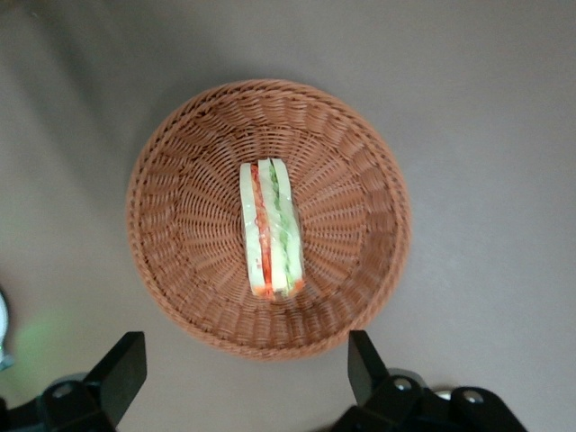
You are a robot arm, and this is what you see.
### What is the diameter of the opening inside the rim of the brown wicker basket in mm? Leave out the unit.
272

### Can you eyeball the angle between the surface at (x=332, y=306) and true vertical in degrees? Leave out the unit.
36

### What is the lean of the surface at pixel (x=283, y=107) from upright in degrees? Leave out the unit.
32

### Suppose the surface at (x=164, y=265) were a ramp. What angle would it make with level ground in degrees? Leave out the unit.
62

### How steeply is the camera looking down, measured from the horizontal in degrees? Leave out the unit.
77

